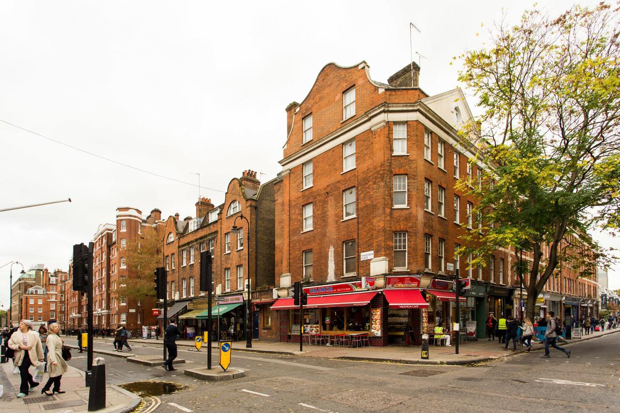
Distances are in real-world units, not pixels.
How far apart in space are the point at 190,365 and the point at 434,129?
18.1 meters

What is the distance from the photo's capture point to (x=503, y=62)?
21469mm

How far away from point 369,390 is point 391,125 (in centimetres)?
1624

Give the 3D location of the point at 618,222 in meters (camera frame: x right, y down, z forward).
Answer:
(13.44, 0.72, 18.39)

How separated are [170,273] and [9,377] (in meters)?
32.3

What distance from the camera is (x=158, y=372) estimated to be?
48.4 ft

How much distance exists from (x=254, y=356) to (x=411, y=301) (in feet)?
26.3

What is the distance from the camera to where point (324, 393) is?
381 inches

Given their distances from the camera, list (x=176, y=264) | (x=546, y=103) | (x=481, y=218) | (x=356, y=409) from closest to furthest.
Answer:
(x=356, y=409), (x=546, y=103), (x=481, y=218), (x=176, y=264)

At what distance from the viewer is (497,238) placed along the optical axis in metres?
19.7

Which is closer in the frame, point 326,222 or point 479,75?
point 479,75

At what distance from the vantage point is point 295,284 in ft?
72.4

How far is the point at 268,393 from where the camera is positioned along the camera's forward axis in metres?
9.95

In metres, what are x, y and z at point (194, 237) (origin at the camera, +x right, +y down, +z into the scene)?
(-11.40, 3.02, 41.88)

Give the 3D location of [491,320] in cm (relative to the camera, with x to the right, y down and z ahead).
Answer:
(1104, 696, 2572)

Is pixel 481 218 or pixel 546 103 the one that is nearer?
pixel 546 103

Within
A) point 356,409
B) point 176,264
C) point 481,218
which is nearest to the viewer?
point 356,409

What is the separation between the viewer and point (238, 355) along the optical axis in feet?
67.6

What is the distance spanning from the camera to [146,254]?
48.1 m

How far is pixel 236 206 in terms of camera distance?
1398 inches

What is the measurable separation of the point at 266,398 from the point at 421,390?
3.55 meters

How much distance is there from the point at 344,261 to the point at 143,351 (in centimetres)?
1325
